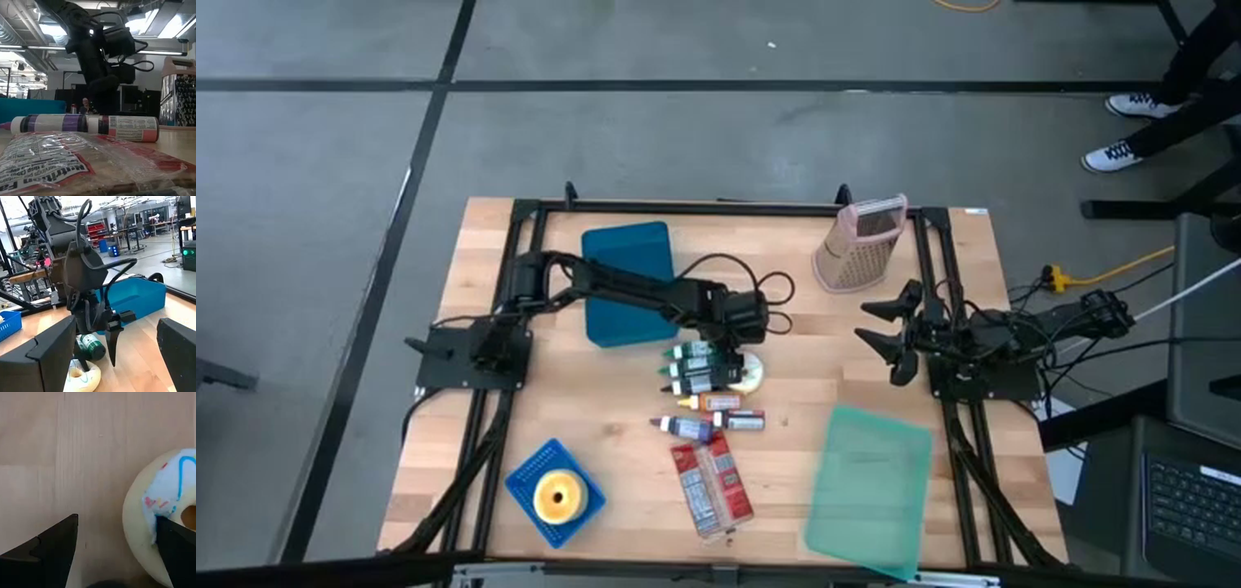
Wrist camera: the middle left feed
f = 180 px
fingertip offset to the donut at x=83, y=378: 1.6 inches to the left; 7.4 inches down; 5.3 inches forward
